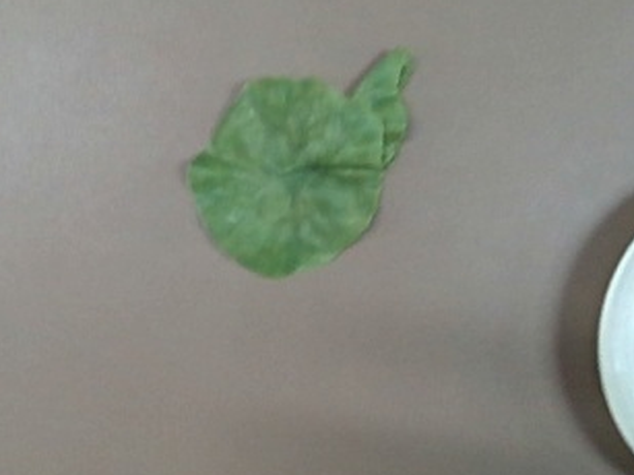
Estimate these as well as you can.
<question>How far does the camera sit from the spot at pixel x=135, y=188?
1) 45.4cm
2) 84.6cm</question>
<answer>1</answer>
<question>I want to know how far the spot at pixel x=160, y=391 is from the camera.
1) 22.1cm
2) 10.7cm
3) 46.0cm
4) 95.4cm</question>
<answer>3</answer>
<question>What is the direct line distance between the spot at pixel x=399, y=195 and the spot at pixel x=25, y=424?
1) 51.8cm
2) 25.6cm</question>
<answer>2</answer>
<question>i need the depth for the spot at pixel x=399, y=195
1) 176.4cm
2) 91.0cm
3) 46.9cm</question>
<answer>3</answer>
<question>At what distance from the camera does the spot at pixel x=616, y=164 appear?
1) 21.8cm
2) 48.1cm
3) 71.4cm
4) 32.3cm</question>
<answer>2</answer>
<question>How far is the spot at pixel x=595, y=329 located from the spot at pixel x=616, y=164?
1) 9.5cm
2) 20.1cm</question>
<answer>1</answer>
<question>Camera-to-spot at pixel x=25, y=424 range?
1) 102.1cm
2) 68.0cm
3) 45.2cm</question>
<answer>3</answer>
